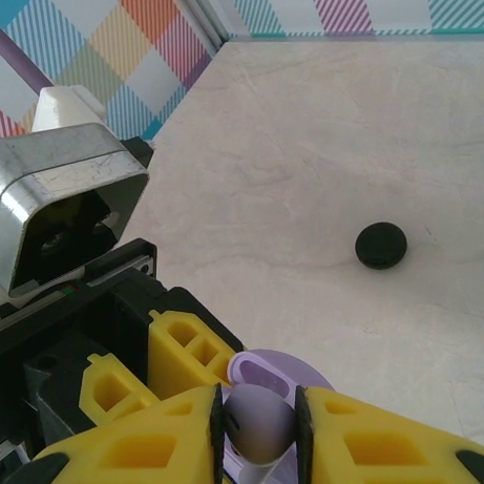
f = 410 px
Q: The small round black puck-like case: how wide? Report lengths in centimeters. A rough figure will do. Tell me briefly.
A: Measured across, the small round black puck-like case comes to 5 centimeters.
Q: In this picture, how far from the camera is the small round black puck-like case? Report lengths in centimeters. A rough figure will do. Tell me briefly.
A: Along the camera's viewing axis, the small round black puck-like case is 40 centimeters out.
